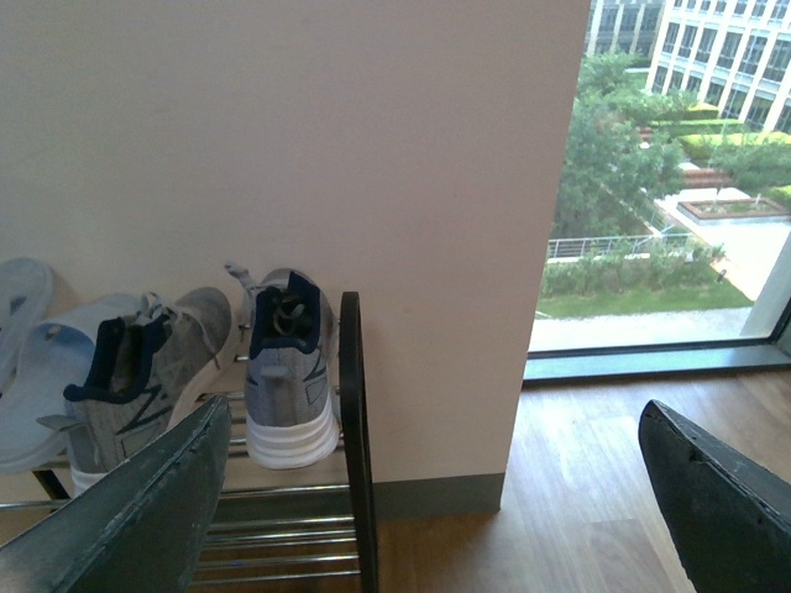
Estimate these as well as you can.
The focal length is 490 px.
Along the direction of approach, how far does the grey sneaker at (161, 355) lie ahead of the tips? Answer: Something like 28.8 cm.
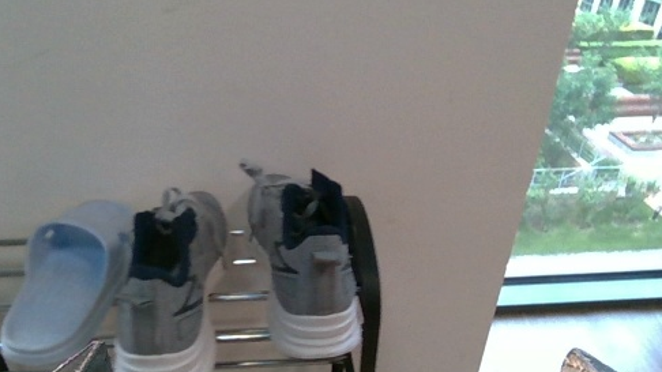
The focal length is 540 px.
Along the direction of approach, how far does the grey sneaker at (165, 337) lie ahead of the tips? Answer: Something like 27.9 cm.
